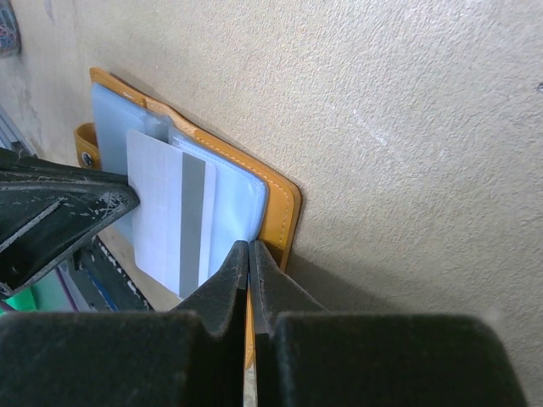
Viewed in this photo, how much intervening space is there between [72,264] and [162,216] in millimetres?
276

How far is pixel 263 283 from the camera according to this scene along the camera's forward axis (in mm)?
96

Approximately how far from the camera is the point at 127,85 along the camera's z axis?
0.646ft

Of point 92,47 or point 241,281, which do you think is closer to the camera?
point 241,281

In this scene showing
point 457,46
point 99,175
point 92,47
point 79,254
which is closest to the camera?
point 457,46

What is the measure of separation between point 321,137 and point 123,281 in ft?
0.821

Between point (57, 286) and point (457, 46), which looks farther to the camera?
point (57, 286)

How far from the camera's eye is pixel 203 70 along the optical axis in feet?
0.485

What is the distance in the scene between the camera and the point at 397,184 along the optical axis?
0.334 ft

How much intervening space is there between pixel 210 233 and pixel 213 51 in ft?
0.245

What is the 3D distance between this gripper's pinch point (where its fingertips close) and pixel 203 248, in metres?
0.031

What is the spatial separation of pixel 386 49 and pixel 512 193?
0.147ft

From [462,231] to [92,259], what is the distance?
34.5cm

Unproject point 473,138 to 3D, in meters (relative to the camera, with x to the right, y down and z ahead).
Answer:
(0.045, -0.015, 0.085)

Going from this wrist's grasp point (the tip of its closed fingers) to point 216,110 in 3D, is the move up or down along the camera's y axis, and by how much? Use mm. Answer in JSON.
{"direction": "up", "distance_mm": 55}

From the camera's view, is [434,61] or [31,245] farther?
[31,245]

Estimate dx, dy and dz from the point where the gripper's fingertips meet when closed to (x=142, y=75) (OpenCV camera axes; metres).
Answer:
(-0.057, -0.082, 0.035)

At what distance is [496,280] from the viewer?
0.296ft

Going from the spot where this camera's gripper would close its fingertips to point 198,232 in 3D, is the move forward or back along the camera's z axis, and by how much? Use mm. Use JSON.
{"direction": "forward", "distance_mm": 19}

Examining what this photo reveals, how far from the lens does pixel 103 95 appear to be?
18.3cm

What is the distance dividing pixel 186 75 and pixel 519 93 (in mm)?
123

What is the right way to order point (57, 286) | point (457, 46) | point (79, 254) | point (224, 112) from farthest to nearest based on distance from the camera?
point (57, 286) → point (79, 254) → point (224, 112) → point (457, 46)

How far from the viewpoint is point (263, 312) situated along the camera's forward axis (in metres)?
0.078

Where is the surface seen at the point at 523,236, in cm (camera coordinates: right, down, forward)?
(5.6, 0.7, 8.3)

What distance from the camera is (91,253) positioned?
348 mm

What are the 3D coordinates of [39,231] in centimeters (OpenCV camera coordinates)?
(-11.7, 1.4, 17.8)

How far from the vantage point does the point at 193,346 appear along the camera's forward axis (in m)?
0.034
